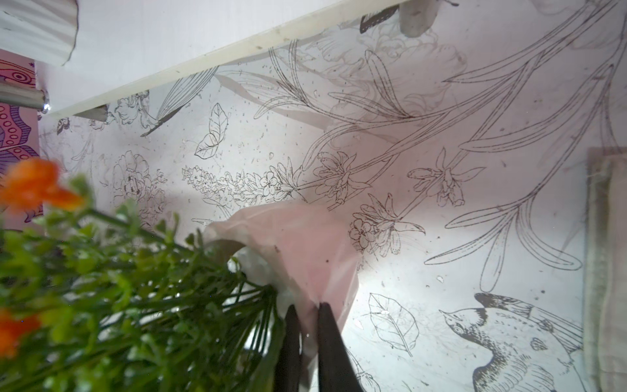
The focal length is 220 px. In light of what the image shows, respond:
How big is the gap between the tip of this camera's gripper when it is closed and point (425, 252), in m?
0.112

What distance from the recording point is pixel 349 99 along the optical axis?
0.186 meters

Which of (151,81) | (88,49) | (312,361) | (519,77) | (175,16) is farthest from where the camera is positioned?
(88,49)

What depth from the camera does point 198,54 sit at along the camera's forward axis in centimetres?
17.0

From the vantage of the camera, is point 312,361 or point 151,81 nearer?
point 312,361

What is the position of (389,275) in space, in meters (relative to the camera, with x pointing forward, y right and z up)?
(0.177, 0.066, -0.062)

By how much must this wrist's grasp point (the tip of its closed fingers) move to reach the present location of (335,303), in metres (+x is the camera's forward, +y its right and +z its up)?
(0.004, 0.012, 0.004)

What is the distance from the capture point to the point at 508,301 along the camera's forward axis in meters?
0.145

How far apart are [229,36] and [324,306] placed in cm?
17.3

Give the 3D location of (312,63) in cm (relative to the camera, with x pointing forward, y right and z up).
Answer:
(19.9, 0.4, 10.9)

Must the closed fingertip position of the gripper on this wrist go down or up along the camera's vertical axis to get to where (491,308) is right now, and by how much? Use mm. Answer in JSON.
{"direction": "down", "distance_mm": 22}

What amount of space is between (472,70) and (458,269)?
0.129 meters

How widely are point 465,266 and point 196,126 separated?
297 millimetres

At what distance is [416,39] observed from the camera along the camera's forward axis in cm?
16.3

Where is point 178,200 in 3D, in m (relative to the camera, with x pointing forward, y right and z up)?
(0.287, -0.168, -0.010)

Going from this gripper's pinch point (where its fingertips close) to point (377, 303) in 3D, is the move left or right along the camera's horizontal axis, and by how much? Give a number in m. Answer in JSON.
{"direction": "right", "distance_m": 0.057}

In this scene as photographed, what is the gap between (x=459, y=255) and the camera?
155 mm

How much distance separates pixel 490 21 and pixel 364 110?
9.2 cm

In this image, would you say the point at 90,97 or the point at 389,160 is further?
the point at 90,97

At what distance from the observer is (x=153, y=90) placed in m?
0.302

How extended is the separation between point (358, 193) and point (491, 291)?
10.8 cm

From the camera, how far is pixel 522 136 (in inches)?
5.46

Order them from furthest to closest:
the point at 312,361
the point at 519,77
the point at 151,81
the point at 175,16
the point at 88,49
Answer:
1. the point at 88,49
2. the point at 151,81
3. the point at 175,16
4. the point at 519,77
5. the point at 312,361

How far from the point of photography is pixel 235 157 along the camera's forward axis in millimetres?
243

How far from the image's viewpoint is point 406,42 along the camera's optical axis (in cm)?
16.6

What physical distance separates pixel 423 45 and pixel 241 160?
0.188 m

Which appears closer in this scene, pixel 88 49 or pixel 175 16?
pixel 175 16
